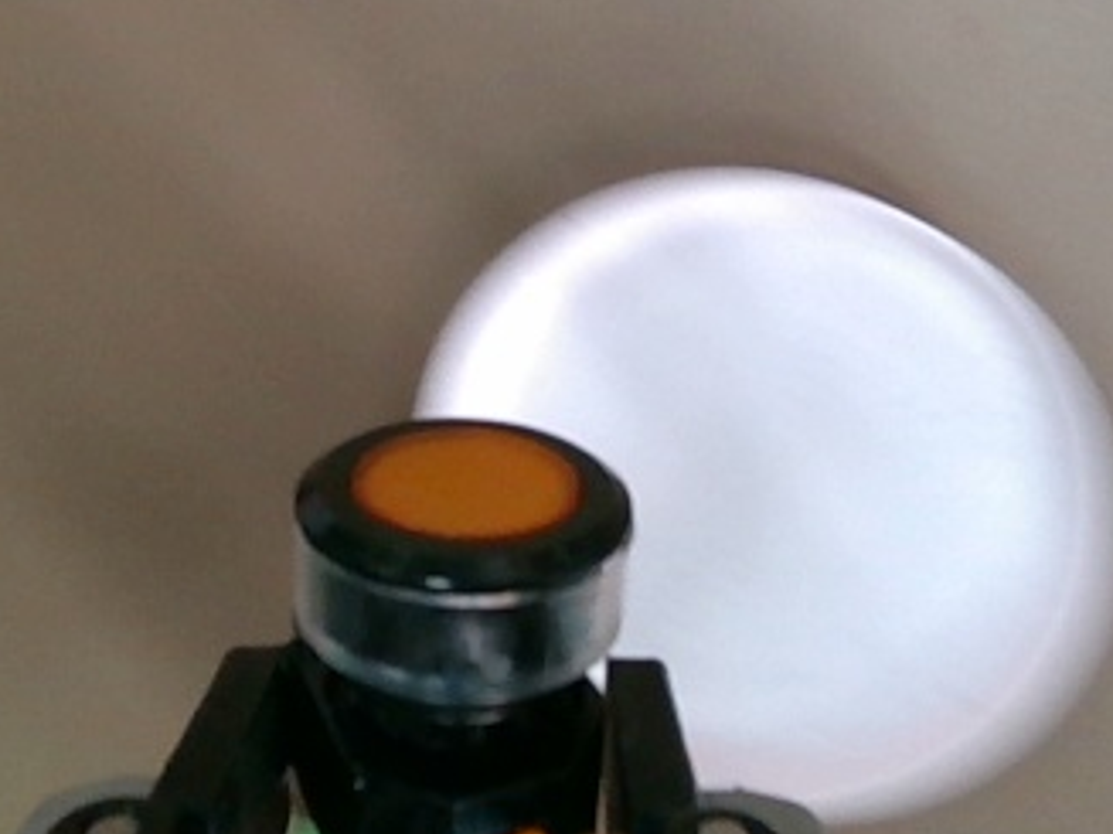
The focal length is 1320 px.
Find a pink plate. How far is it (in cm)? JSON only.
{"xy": [842, 491], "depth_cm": 36.9}
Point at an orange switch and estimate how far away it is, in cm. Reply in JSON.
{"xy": [461, 607], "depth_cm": 13.3}
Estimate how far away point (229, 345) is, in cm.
41.0
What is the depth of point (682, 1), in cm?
35.6
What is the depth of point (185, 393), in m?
0.418
